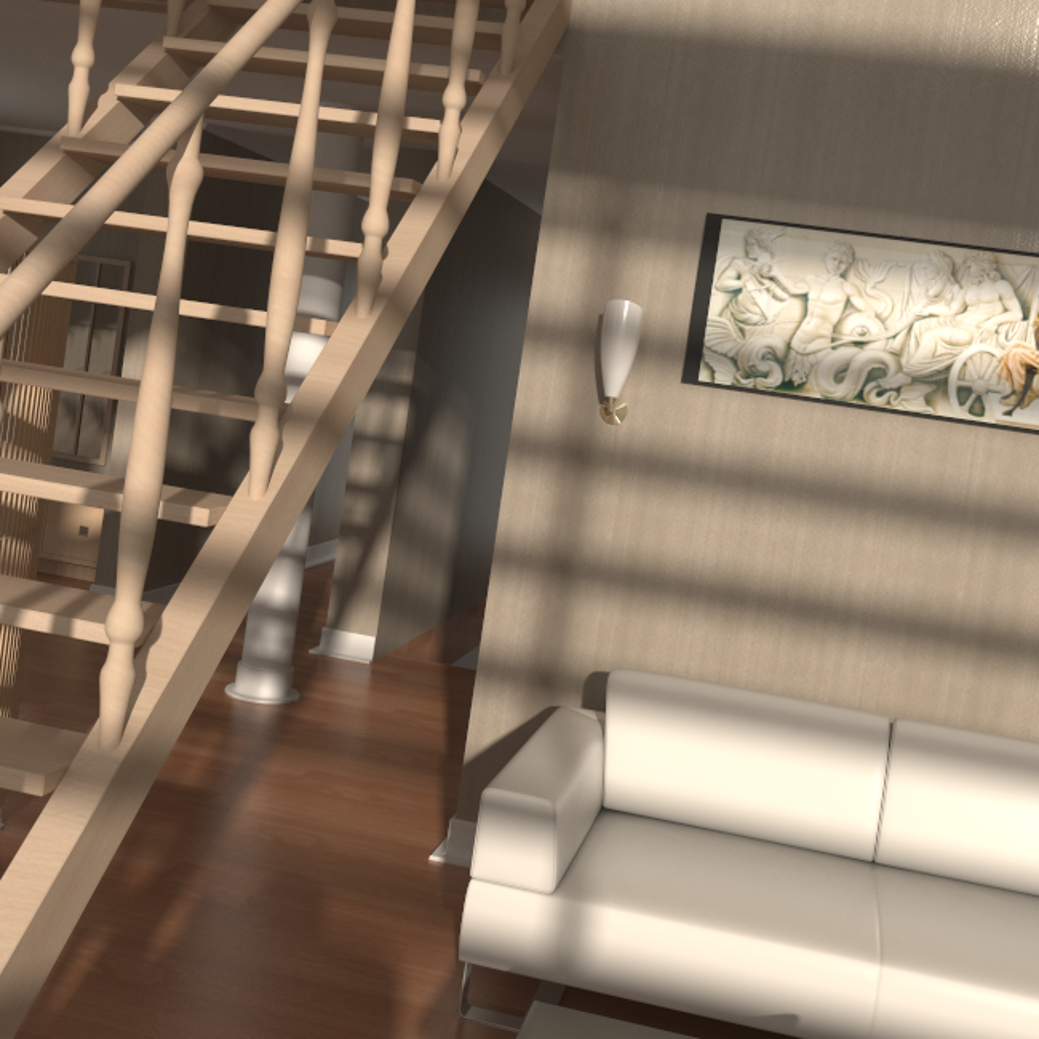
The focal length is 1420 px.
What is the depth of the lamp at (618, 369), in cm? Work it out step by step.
Opposite edges: (624, 300), (609, 424)
True size ~ 35.6 cm
Size in pixels = sqrt((624 - 609)**2 + (424 - 300)**2) = 125 px
Distance = focal length * true size / size in pixels = 1420 * 35.6 / 125 = 404.4 cm
